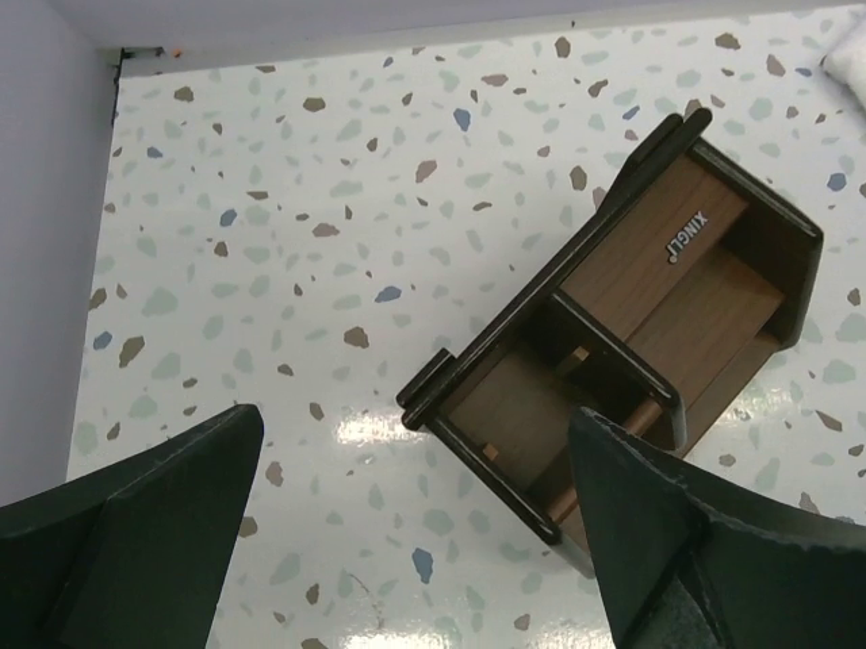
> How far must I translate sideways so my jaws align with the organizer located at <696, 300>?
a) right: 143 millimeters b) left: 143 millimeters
a)
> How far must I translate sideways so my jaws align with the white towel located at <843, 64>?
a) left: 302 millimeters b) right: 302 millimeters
b)
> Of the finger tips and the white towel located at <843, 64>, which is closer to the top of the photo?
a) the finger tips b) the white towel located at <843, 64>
b)
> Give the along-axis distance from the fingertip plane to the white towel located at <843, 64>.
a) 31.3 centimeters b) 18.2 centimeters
a)
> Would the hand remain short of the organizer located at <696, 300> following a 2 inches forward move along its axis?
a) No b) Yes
b)
